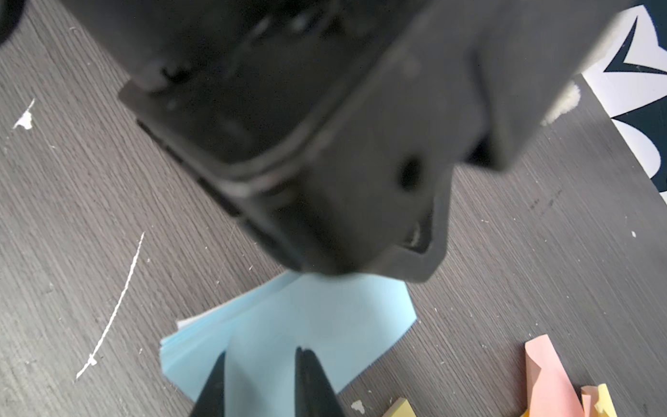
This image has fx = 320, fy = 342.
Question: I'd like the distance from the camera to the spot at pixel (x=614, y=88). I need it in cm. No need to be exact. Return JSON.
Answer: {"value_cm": 52}

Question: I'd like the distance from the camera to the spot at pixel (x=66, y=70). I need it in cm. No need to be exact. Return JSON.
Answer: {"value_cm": 18}

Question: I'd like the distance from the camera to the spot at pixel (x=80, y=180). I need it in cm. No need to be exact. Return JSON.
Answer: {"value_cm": 17}

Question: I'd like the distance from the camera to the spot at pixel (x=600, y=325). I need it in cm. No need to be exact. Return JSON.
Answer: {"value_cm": 39}

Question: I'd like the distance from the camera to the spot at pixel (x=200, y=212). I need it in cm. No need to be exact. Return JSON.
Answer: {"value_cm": 21}

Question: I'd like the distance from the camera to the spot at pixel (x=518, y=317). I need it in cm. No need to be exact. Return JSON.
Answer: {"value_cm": 33}

